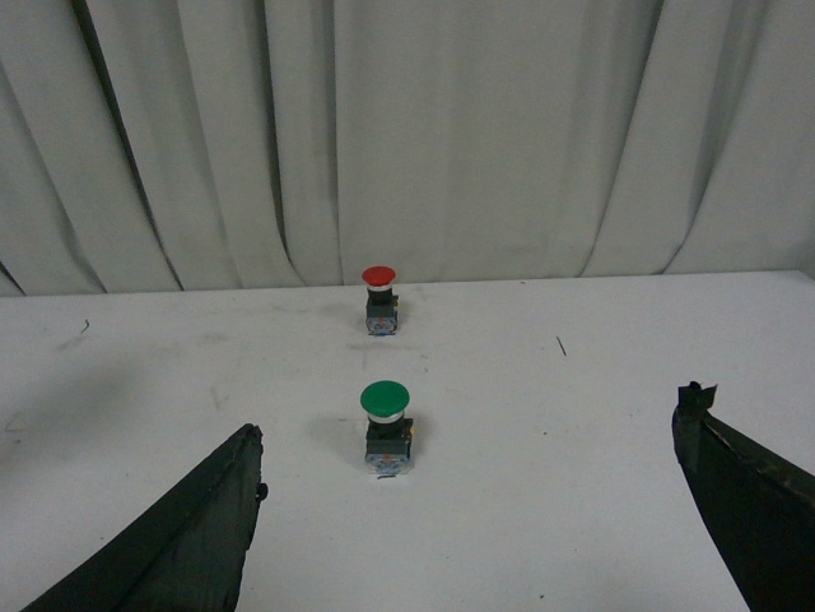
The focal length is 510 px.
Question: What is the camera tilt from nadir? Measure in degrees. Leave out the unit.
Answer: 60

